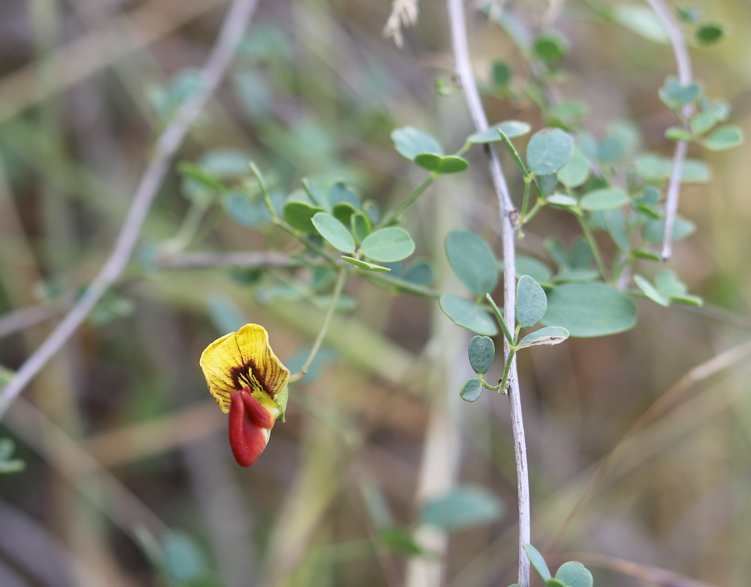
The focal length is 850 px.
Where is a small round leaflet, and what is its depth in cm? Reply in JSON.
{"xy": [388, 245], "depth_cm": 12.3}
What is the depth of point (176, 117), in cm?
19.9
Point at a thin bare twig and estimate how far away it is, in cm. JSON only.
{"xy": [227, 260], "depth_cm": 16.8}
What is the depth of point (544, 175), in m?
0.125
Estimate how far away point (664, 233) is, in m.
0.146
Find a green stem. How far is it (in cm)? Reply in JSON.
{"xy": [324, 325], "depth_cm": 12.3}
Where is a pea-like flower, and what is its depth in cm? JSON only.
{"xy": [247, 387], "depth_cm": 12.5}
